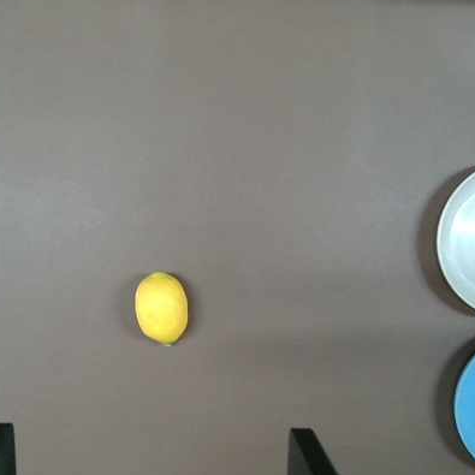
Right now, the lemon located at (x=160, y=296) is 14.8 inches from the gripper tips.
